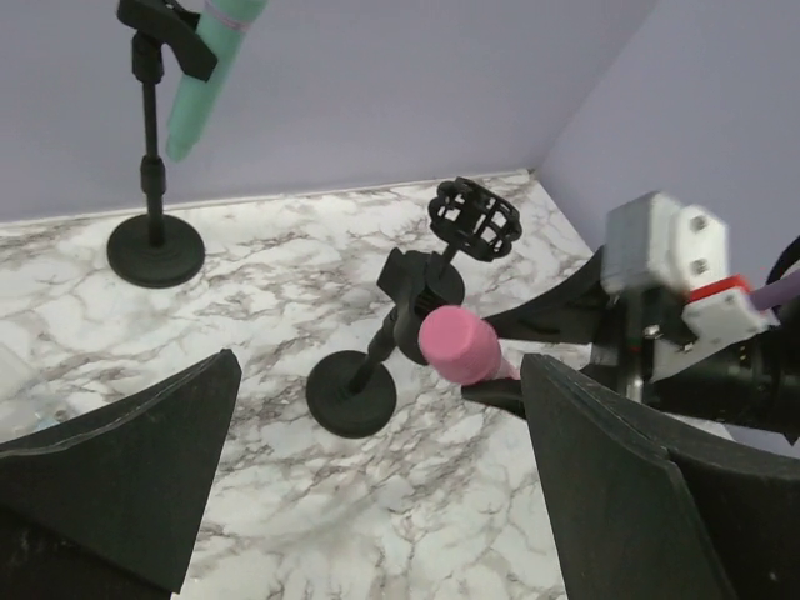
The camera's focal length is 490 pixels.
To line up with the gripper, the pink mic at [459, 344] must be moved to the left in this image.
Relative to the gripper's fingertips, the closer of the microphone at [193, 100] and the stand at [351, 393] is the microphone.
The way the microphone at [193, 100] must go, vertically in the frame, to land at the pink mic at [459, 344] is down.
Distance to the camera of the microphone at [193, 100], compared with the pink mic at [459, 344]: farther.
